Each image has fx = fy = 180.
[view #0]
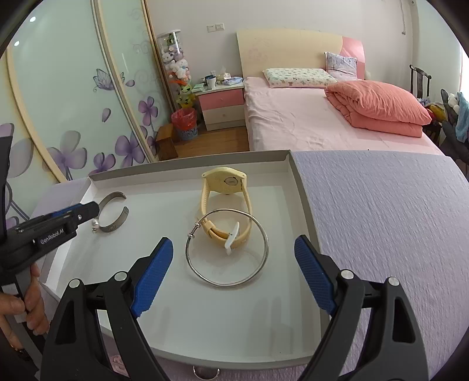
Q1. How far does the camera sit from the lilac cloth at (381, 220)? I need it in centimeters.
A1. about 15.4 centimeters

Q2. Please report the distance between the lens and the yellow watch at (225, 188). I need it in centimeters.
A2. about 19.3 centimeters

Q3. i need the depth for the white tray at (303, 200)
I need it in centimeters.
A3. about 16.1 centimeters

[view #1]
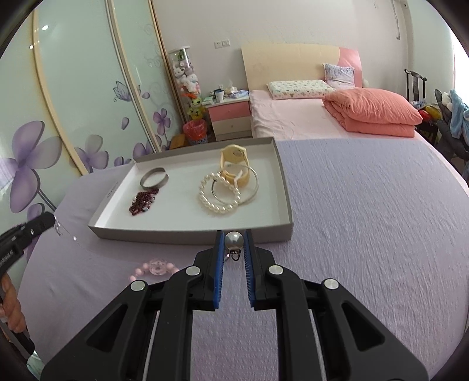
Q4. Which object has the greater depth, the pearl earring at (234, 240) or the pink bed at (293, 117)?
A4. the pink bed

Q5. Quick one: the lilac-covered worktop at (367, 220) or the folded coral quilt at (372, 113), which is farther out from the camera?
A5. the folded coral quilt

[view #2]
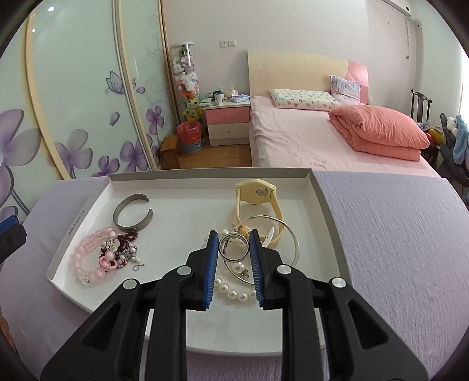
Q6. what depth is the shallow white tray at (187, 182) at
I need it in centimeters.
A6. about 25.4 centimeters

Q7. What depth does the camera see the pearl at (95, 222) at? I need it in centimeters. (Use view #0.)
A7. about 20.0 centimeters

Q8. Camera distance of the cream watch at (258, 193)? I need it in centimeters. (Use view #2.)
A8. about 21.0 centimeters

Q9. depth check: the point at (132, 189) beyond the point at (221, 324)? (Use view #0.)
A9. yes

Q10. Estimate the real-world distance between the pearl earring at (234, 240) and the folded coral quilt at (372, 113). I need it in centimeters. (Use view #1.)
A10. about 121.3 centimeters

